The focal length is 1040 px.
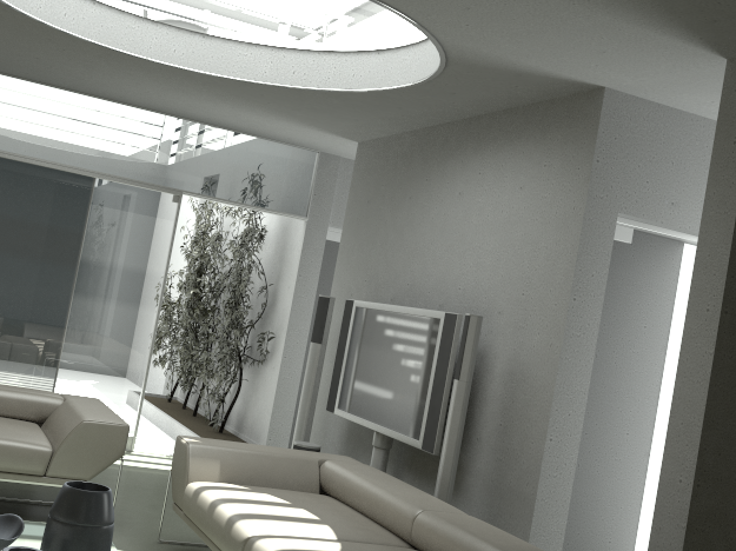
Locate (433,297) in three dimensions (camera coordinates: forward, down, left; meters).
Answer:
(6.49, 0.13, -0.41)

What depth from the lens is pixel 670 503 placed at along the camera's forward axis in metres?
4.28

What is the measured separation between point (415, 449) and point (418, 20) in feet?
9.08

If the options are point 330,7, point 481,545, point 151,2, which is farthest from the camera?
point 151,2

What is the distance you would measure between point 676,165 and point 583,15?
1.48m

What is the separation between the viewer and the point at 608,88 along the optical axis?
523 centimetres

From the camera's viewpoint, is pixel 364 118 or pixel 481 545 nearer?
pixel 481 545

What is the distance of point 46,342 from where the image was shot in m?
7.98

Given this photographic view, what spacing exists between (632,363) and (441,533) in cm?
177

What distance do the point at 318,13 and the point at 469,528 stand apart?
2.99 meters

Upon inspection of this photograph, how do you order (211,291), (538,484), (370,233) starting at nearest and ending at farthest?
1. (538,484)
2. (370,233)
3. (211,291)

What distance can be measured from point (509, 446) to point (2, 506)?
274 centimetres

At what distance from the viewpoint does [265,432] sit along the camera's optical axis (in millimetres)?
8812

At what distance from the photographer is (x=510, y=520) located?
5295 mm

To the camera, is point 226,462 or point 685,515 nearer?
point 685,515

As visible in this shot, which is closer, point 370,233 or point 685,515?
point 685,515

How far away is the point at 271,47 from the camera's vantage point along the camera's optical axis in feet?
21.4

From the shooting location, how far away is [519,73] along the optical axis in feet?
17.3

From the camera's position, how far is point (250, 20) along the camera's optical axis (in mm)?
6173

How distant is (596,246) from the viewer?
5.23 meters

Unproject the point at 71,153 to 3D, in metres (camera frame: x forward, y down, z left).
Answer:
(8.05, -0.95, 2.30)

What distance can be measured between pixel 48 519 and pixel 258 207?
16.0ft

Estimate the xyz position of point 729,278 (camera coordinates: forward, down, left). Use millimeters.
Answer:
(4235, 11, -1453)
